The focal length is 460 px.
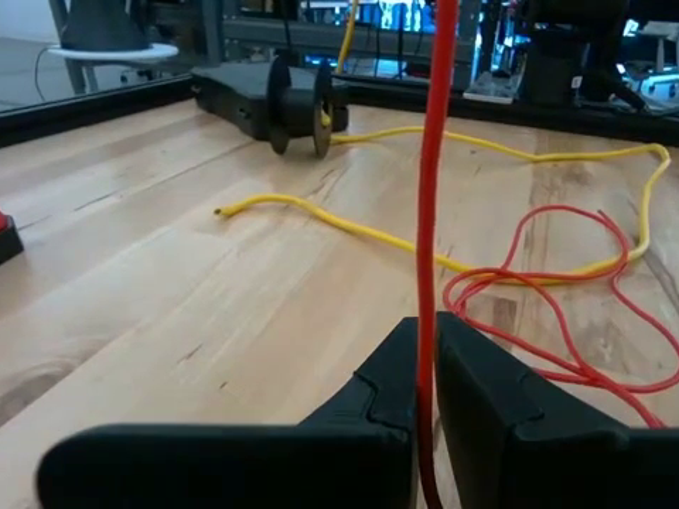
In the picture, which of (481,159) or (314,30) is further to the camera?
(314,30)

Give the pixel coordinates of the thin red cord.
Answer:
[426,184]

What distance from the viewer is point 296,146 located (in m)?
0.365

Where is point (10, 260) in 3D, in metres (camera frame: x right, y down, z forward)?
(-0.141, 0.003, 0.211)

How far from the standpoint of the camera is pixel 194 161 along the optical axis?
0.329 metres

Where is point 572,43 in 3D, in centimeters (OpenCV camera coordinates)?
(21.9, -19.9, 41.0)

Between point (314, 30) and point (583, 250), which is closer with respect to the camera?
point (583, 250)

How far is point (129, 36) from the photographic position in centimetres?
159.7

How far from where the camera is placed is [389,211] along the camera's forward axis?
0.261 m

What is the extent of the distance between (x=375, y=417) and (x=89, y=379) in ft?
0.398

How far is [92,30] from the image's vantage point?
1537 mm

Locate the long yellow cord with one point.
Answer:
(351, 225)

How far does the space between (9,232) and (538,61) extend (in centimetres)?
43.4

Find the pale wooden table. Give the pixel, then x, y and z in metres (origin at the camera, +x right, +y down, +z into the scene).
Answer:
(140, 283), at (-0.081, 0.012, 0.196)

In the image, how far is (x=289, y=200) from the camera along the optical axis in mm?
262

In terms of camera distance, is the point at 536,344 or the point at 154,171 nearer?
the point at 536,344

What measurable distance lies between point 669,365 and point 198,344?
166 mm

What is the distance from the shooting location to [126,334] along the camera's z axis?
167mm

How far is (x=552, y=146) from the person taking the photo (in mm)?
384

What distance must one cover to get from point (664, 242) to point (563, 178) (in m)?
0.095
